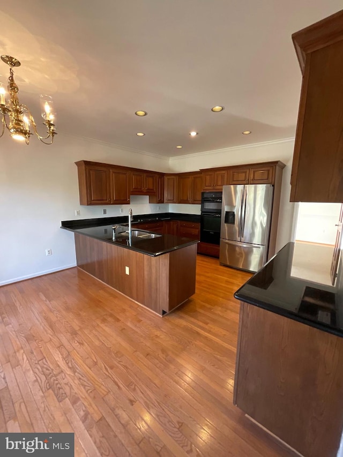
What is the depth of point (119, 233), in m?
3.170
